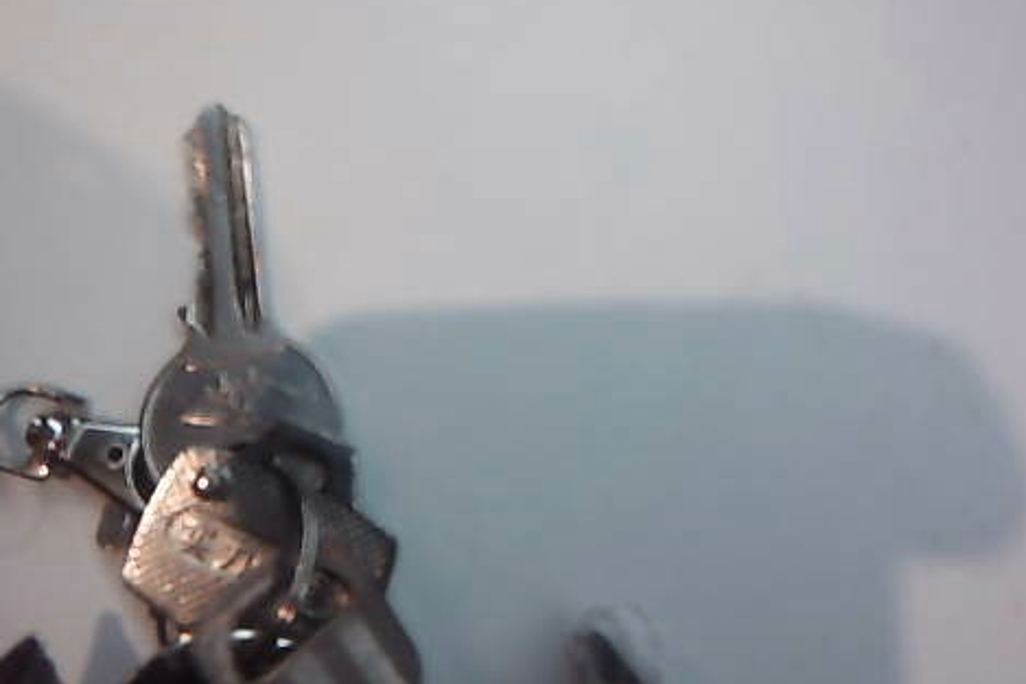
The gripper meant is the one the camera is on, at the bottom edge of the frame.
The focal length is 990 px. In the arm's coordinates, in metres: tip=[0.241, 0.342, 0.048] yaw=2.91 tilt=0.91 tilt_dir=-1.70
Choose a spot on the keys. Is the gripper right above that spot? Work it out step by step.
Keys: at (239, 468)
Spot straight below the gripper: (339, 651)
Error right in the image ≈ -0.013 m
Error up in the image ≈ 0.019 m
Image right, in the arm's axes = (cos(yaw), sin(yaw)) = (cos(2.91), sin(2.91)) = (-0.973, 0.230)
Image up, in the arm's axes = (-sin(yaw), cos(yaw)) = (-0.230, -0.973)
Move = error right × image right + error up × image up = -0.013 × (-0.973, 0.230) + 0.019 × (-0.230, -0.973) = (0.008, -0.021) m
Target = tip + move = (0.241, 0.342) + (0.008, -0.021) = (0.249, 0.321) m
Length of the move = √(0.008² + (-0.021)²) = 0.022 m
Lined up (within 0.02 m)? 0.022 ≥ 0.02, so no
